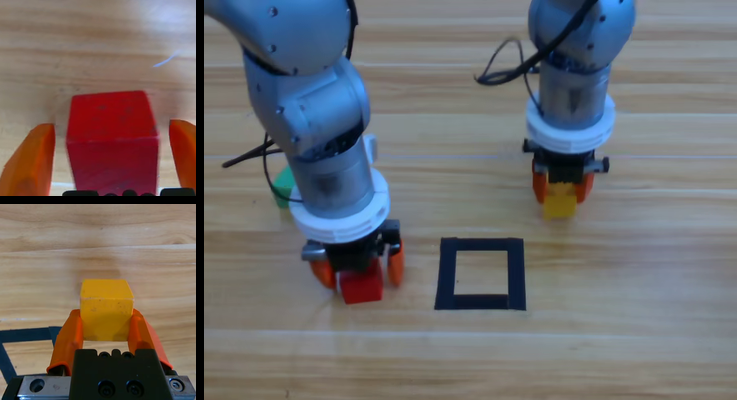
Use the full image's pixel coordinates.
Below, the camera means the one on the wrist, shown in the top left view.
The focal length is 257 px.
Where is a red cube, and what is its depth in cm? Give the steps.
Pixel: (110, 121)
Endpoints: (67, 147), (158, 140)
Size in the image = sqrt((158 - 67)^2 + (147 - 140)^2) = 91 px
Real size ≈ 3.9 cm
Distance = focal length * real size / size in the image = 257 * 3.9 / 91 = 11.0 cm
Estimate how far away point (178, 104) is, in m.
0.143
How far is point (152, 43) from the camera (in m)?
0.123
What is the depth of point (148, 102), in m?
0.130
